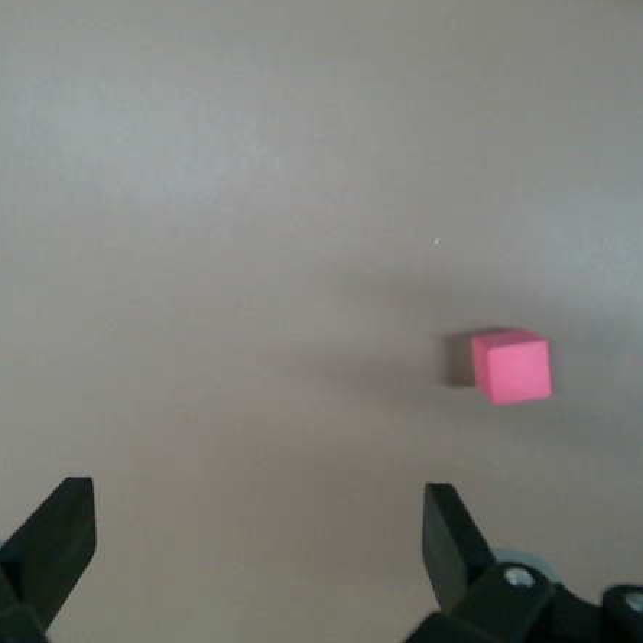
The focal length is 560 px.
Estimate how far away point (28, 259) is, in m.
0.632
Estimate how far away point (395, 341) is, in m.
0.626
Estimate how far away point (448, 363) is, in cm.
62.7
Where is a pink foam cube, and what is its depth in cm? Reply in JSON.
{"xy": [510, 357], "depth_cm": 56.1}
